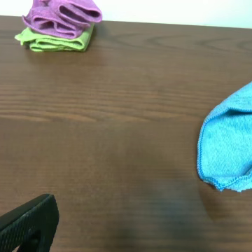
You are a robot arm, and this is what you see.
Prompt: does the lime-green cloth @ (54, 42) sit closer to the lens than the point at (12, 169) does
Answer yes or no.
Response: no

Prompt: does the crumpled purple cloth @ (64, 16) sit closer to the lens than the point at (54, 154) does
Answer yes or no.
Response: no

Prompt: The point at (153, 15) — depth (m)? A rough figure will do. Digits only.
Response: 0.57

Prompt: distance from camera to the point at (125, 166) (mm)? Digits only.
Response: 271

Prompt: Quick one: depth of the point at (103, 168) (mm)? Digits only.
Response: 270

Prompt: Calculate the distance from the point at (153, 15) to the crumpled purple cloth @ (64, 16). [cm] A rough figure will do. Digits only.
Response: 25

